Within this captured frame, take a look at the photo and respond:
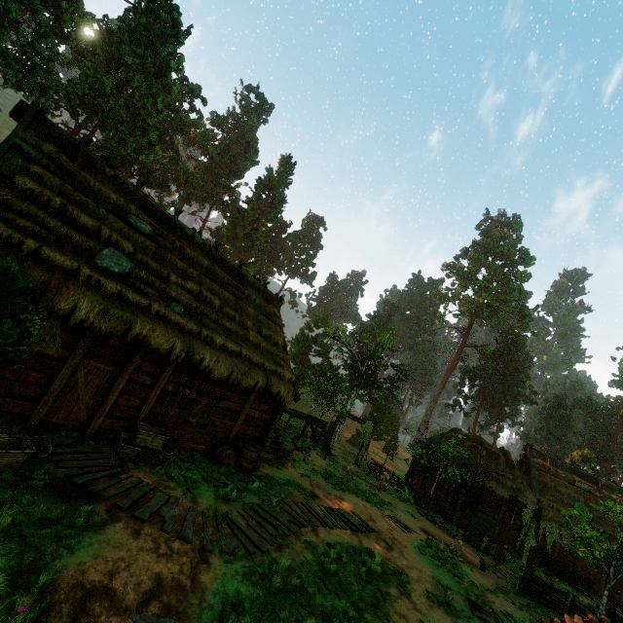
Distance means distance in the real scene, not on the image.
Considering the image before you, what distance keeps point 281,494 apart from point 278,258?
49280 mm

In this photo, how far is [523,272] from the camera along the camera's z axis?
59406 mm

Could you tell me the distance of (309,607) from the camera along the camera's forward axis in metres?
6.73

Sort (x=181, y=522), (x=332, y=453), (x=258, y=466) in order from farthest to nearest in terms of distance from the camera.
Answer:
(x=332, y=453) → (x=258, y=466) → (x=181, y=522)

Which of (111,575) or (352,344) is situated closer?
(111,575)

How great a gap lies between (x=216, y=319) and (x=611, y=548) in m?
17.1

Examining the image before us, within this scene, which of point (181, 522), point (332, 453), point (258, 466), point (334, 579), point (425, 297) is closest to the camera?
point (181, 522)

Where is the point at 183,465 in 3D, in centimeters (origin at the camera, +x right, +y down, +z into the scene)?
(-420, 506, 1021)

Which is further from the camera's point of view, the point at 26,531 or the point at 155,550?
the point at 155,550

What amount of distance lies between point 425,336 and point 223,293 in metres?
65.7

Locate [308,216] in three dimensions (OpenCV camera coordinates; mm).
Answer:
(-708, -19729, 64750)

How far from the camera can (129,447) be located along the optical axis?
8742mm

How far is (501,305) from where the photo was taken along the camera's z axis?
186 feet

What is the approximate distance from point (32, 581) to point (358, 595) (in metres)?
7.09

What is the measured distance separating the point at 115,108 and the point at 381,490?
3910cm

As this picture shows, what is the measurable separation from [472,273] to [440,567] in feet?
204

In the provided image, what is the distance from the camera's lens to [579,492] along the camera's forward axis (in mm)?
24766

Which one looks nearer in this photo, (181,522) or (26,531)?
(26,531)

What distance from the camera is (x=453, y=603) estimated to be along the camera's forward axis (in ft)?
31.6

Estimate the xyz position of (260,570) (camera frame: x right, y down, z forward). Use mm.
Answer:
(-1148, 5830, 7000)

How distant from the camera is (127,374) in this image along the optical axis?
9266 millimetres

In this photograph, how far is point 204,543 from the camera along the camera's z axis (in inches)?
269

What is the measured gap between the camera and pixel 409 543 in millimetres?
13156
